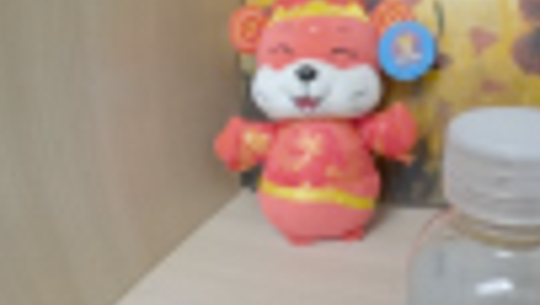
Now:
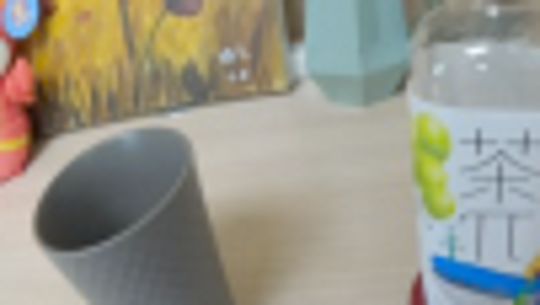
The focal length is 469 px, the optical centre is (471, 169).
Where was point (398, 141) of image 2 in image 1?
out of view
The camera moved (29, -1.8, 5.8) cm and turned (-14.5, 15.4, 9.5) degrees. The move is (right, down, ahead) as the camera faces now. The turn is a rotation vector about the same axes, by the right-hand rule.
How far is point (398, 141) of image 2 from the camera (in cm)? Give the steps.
Match in image 1: out of view, so can't triangulate
Depth ≈ 37.2 cm
